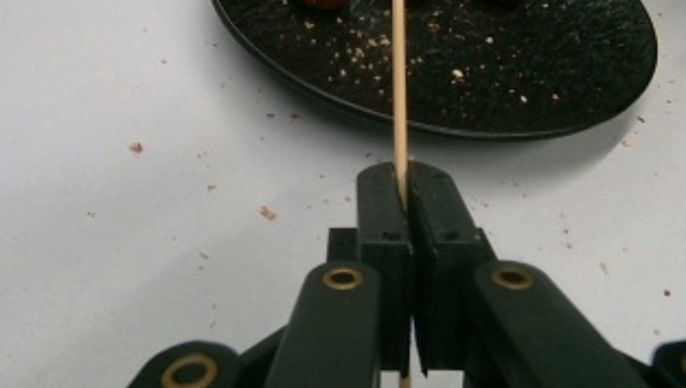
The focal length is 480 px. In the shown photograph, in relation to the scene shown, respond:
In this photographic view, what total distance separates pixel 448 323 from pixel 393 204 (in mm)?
22

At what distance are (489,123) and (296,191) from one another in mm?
73

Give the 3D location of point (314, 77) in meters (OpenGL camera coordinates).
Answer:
(-0.010, 0.042, -0.171)

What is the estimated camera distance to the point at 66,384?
0.408ft

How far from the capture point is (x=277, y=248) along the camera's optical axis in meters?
0.153

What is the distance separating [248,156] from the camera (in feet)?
0.570

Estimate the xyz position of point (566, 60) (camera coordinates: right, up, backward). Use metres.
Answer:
(0.101, 0.060, -0.210)

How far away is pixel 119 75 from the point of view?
0.191 meters

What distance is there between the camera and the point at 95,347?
13.0cm

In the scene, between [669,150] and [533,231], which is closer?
[533,231]

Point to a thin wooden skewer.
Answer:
(397, 53)

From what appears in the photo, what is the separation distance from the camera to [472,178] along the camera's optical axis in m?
0.179

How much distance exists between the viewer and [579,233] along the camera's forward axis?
0.170 meters

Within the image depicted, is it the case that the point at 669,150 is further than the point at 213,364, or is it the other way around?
the point at 669,150

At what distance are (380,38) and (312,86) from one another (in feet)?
0.197

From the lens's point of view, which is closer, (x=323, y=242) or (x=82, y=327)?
(x=82, y=327)

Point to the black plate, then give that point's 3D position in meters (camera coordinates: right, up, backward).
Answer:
(564, 77), at (0.095, 0.050, -0.199)

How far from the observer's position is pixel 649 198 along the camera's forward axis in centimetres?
18.3

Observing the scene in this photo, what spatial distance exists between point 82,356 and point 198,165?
0.069 meters
